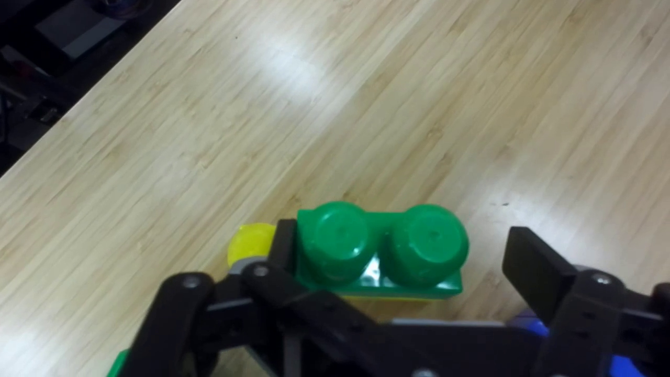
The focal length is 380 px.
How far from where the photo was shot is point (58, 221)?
237mm

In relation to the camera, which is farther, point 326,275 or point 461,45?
point 461,45

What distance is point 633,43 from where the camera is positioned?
0.770ft

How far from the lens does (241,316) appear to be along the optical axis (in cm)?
11.2

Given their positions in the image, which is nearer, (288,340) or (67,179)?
(288,340)

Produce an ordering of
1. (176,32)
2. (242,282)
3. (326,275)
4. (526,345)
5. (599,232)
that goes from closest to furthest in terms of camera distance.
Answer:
1. (526,345)
2. (242,282)
3. (326,275)
4. (599,232)
5. (176,32)

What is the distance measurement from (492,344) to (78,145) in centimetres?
27.0

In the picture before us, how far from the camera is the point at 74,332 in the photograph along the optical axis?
0.705 feet

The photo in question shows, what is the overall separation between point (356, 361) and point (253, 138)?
18.7cm

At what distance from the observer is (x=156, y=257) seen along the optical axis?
0.733ft

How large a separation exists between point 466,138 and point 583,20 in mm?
112

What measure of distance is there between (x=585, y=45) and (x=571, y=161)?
0.080 meters

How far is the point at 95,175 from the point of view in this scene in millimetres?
244

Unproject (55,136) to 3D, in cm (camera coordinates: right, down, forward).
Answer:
(-18.6, -3.5, 25.6)

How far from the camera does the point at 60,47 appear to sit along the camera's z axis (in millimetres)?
1142

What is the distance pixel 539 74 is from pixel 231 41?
0.201m

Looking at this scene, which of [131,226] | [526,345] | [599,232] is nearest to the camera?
[526,345]

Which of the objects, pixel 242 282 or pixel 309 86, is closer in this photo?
pixel 242 282

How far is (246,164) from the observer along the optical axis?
0.236 metres

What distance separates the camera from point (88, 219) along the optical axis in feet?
0.773

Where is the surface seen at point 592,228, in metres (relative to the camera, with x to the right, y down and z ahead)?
(0.136, 0.020, 0.203)

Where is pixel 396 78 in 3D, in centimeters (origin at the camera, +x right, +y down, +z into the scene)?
(3.9, -7.1, 24.3)

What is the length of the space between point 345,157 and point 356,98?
0.041m
